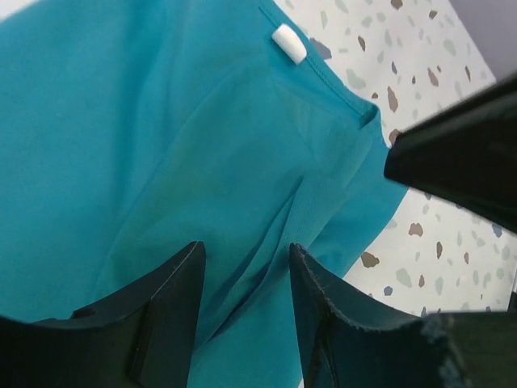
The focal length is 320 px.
The true length of the small white label at pixel [286, 38], not its pixel size, is 2.6 cm.
To grasp the small white label at pixel [286, 38], the gripper must open about 1.4 cm.
Between the teal t-shirt and the small white label at pixel [286, 38], the object deeper in the scene is the small white label.
